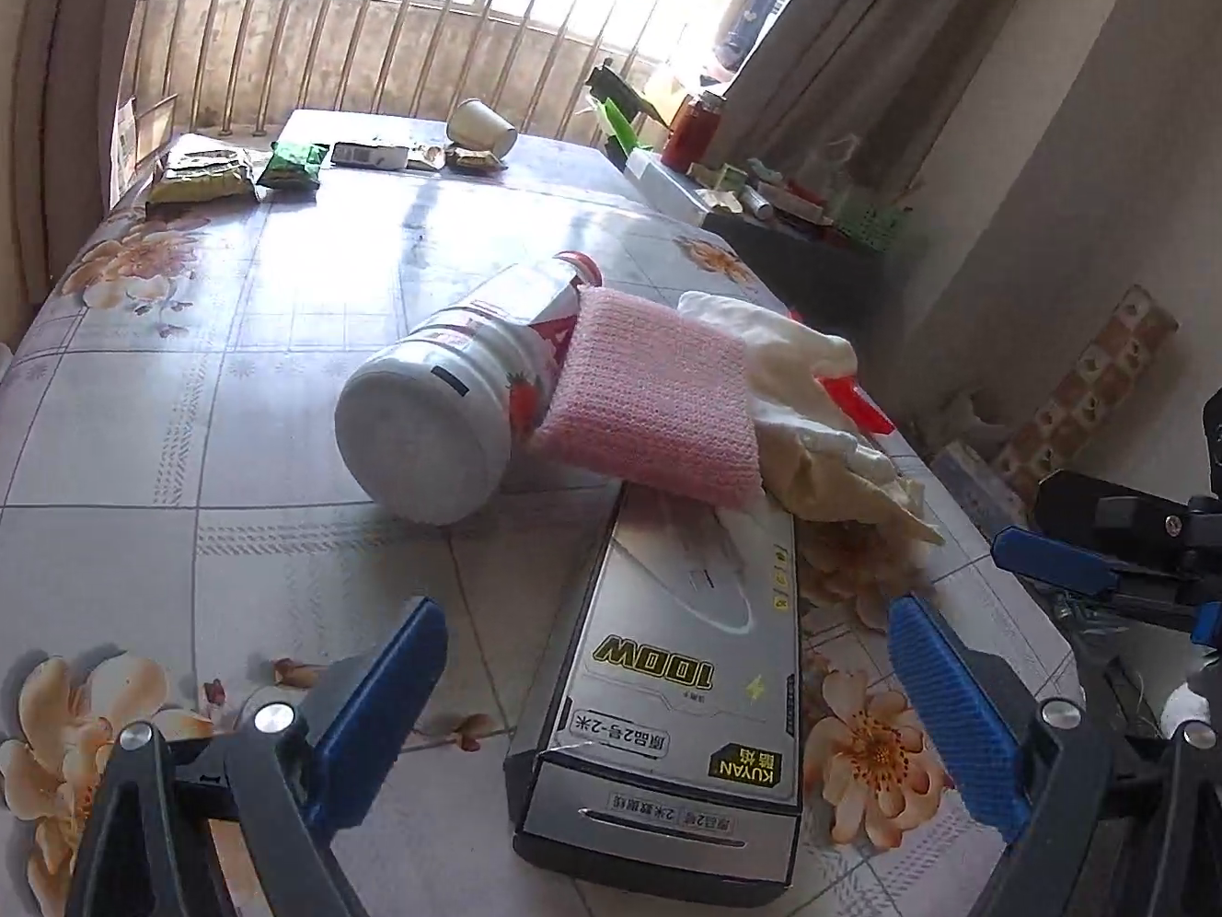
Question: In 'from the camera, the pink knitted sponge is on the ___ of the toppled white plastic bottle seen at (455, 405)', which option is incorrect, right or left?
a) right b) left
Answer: b) left

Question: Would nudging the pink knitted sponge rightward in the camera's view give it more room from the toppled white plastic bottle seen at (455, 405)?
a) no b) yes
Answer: b) yes

